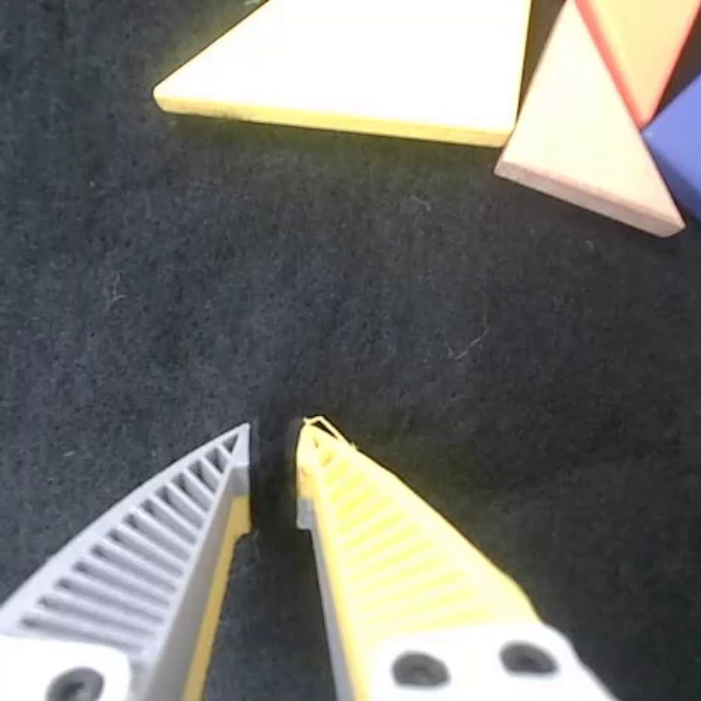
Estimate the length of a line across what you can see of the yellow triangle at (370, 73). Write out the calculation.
Actual size ≈ 6.5 cm
Endpoints: (171, 73), (522, 73)
Size in the image = 522 − 171 = 351 px
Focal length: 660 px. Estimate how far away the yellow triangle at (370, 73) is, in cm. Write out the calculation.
Distance = focal length × actual size / size in the image = 660 × 6.5 / 351 = 12.2 cm
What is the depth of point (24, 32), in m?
0.137
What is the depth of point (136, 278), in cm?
13.3
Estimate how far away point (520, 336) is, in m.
0.127
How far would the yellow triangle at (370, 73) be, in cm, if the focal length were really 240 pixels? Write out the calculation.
Distance = focal length × actual size / size in the image = 240 × 6.5 / 351 = 4.4 cm
